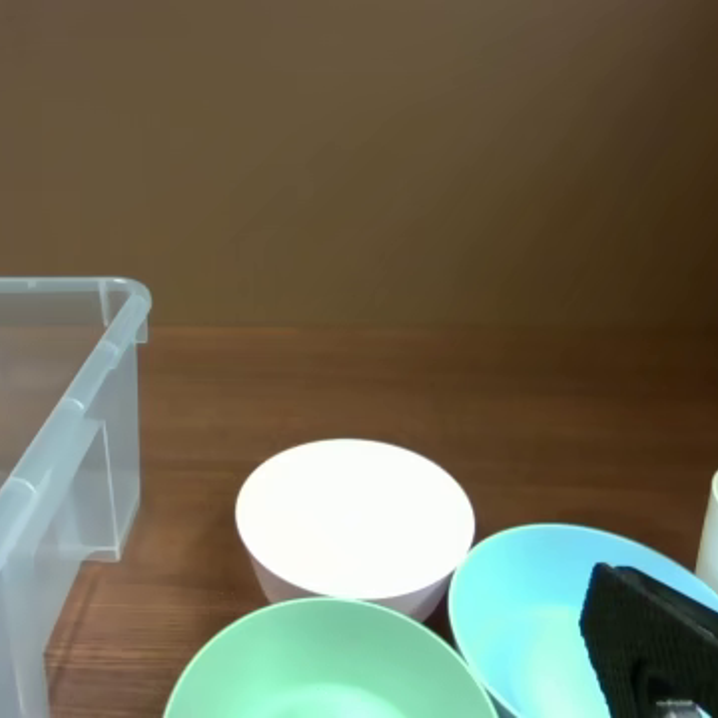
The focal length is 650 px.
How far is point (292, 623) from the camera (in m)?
0.273
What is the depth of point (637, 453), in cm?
45.0
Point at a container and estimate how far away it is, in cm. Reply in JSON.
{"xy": [322, 657], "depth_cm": 27.9}
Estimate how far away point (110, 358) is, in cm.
29.1
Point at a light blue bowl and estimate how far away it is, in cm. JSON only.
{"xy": [517, 595], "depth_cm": 31.6}
